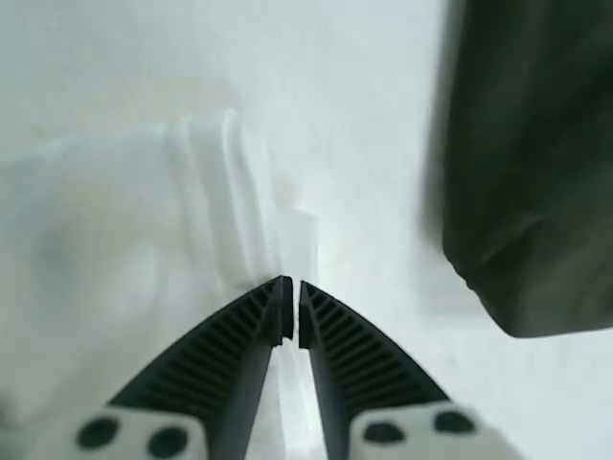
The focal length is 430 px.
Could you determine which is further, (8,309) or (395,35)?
(8,309)

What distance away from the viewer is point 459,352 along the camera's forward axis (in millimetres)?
168

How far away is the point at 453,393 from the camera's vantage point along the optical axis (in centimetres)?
17.4

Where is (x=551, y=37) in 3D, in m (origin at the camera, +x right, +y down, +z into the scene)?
(0.061, -0.051, 0.114)

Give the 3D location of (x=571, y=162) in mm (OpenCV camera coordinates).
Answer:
(68, -18, 116)

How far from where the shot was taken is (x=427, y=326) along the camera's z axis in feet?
0.539

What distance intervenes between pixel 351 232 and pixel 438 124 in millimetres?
46

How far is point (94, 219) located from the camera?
15.0cm

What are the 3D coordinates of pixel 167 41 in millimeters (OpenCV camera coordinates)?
(-47, -59, 135)

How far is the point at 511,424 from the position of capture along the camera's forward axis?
178mm

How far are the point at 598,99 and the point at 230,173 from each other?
4.16 inches

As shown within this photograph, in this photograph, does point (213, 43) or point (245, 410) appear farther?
point (213, 43)

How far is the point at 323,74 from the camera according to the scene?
0.136 meters

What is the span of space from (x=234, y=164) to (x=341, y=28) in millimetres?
53

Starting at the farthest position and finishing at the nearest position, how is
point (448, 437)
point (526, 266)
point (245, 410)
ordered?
1. point (526, 266)
2. point (245, 410)
3. point (448, 437)

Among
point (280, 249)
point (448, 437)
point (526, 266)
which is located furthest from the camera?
point (280, 249)

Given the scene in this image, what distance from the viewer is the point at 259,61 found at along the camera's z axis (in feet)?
0.446

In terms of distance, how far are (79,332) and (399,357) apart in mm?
127

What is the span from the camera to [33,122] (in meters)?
0.145

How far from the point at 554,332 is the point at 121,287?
0.146 m

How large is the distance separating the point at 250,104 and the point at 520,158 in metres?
0.083

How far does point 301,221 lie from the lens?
15.2cm

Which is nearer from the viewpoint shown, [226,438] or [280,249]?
[226,438]
